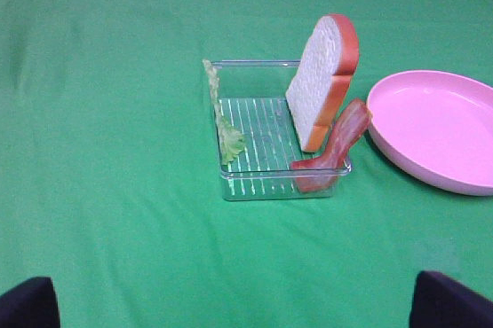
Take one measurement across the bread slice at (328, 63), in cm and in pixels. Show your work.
Real size ~ 13.7 cm
Endpoints: (298, 136), (347, 18)
Size in pixels = sqrt((347 - 298)**2 + (136 - 18)**2) = 128 px
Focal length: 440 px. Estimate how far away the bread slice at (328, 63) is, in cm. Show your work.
Distance from the camera = focal length * real size / size in pixels = 440 * 13.7 / 128 = 47.1 cm
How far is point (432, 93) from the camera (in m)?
0.598
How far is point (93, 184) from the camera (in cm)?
46.5
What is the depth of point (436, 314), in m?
0.108
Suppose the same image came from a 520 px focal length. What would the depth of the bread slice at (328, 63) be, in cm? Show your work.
Distance from the camera = focal length * real size / size in pixels = 520 * 13.7 / 128 = 55.7 cm
